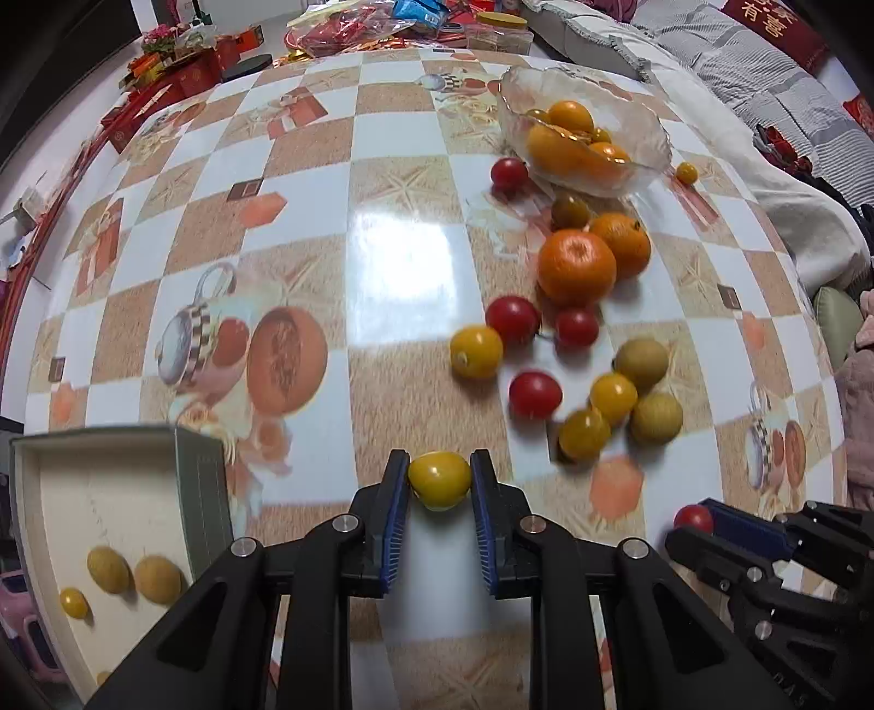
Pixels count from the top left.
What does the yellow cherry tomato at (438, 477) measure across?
21 millimeters
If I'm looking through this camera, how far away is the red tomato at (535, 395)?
127 millimeters
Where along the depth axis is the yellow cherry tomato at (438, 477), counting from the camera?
109 millimeters
